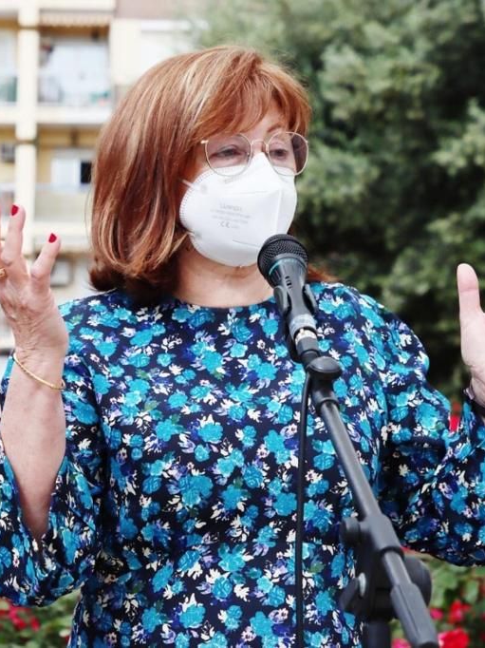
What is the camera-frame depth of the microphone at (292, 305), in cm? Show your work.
Edge pixels: (271, 236), (319, 352)
Real size parallel to the image plane ≈ 18.5 cm
Size in pixels = √((319 − 271)² + (352 − 236)²) = 126 px
Focal length ≈ 1320 px
Distance = focal length × real size / size in pixels = 1320 × 18.5 / 126 = 193.8 cm
